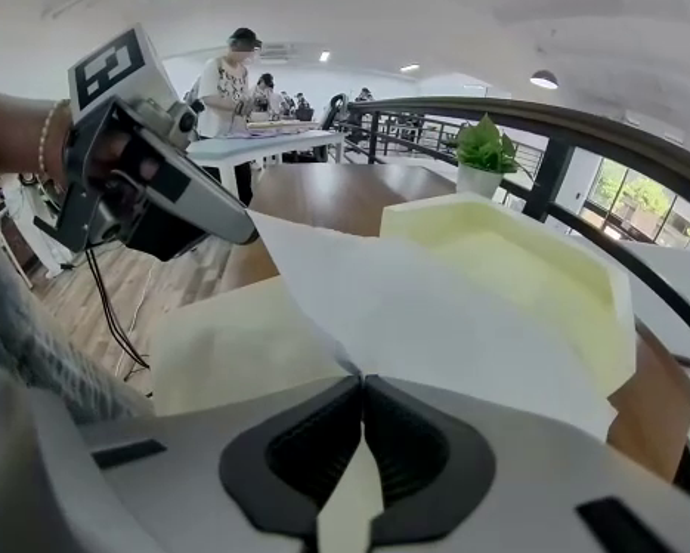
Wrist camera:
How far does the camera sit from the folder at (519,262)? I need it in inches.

11.2 in

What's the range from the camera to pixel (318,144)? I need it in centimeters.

139.3 cm

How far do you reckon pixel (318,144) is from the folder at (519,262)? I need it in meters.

1.487 m

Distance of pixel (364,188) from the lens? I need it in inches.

20.5 in

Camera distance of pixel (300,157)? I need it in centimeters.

227.9 cm

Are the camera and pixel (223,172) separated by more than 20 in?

yes

